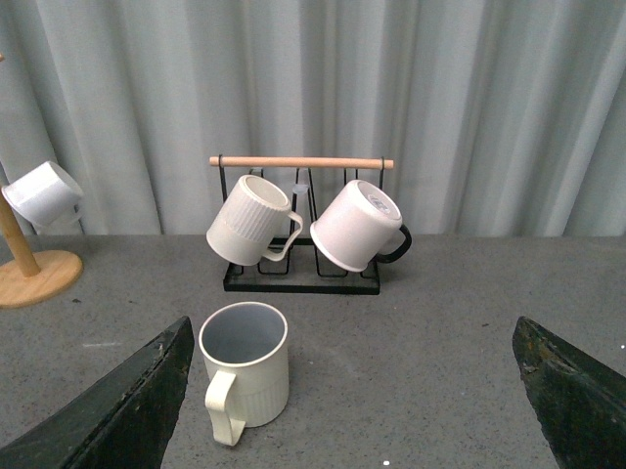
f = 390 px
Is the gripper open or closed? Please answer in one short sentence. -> The gripper is open.
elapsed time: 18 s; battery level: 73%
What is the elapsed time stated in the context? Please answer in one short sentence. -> The elapsed time is 18 s.
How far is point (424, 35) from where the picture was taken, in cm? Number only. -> 57.5
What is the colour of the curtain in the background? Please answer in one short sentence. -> The curtain is grey.
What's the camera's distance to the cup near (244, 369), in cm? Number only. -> 32.8
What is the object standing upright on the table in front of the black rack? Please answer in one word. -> Mug
